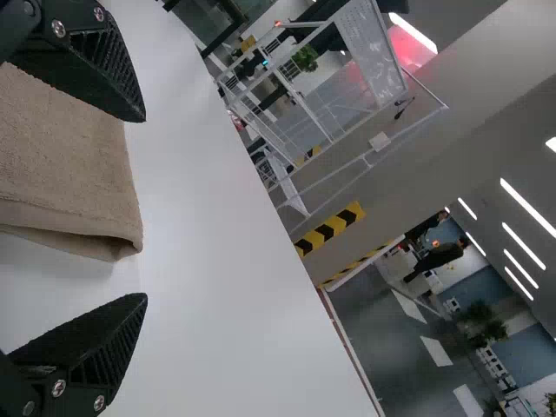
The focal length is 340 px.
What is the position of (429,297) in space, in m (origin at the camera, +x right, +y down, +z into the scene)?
(3.962, 2.454, 9.147)

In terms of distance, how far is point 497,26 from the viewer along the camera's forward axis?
2.244 metres

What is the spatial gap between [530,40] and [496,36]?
0.657 feet

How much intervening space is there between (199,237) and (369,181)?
6.879 ft

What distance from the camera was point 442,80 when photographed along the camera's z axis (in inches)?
91.52

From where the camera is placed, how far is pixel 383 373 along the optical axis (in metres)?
3.254

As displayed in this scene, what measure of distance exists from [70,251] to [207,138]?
42.8 cm

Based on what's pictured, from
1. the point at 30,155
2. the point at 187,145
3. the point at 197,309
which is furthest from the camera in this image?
the point at 187,145

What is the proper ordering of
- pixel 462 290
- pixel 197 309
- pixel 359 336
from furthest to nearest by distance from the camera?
pixel 462 290 → pixel 359 336 → pixel 197 309

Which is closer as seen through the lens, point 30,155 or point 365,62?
point 30,155

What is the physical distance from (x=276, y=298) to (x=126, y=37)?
524mm

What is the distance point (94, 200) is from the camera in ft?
0.887

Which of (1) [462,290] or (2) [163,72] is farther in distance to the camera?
(1) [462,290]

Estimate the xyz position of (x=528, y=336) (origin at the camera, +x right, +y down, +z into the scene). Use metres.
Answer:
(7.130, 3.777, 9.801)

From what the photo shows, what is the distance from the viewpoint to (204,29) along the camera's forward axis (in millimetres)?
6454

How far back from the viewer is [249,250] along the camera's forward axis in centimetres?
48.5

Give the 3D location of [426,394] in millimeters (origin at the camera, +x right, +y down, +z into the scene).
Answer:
(1697, 2226, 3994)

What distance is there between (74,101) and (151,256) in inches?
6.84

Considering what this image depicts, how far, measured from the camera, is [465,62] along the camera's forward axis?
2.279 meters

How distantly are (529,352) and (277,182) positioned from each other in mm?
11148

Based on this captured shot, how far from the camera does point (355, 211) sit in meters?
2.357

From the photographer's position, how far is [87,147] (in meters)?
0.305

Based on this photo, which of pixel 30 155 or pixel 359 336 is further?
pixel 359 336
